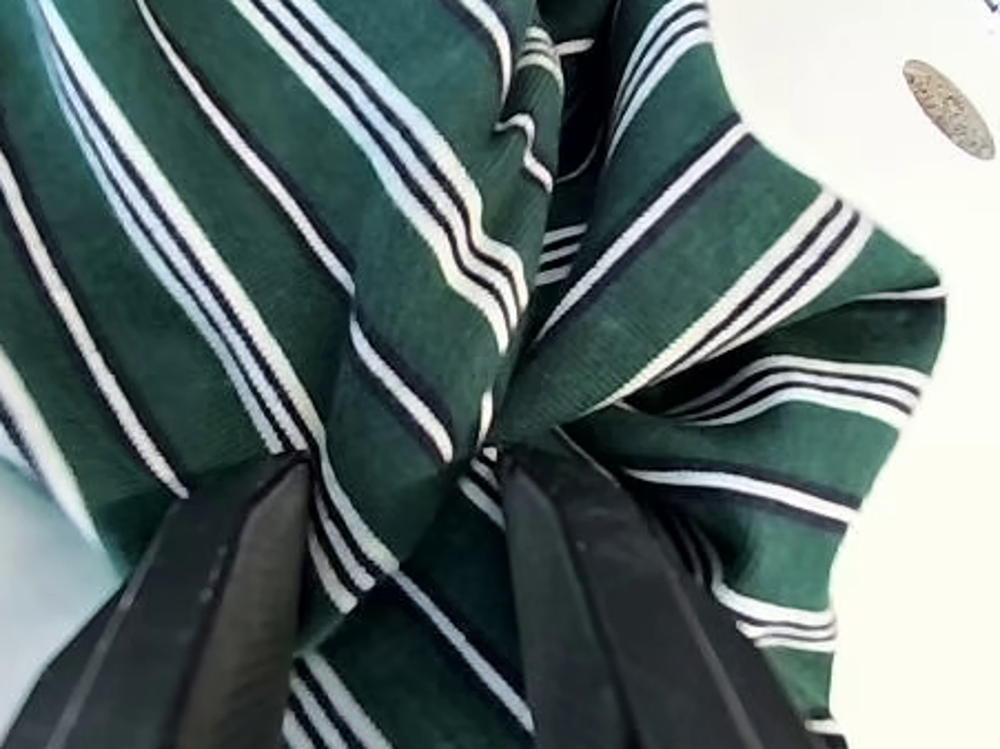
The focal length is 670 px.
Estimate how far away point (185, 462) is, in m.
0.092
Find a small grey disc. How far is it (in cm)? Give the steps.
Location: (952, 105)
Edge pixels: (908, 60), (990, 159)
Span in the image = sqrt((990 - 908)**2 + (159 - 60)**2) = 129 px
Real span ~ 5.3 cm
Depth = focal length * real span / span in the image = 670 * 5.3 / 129 = 27.5 cm
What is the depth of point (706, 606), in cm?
6.3
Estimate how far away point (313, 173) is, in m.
0.107
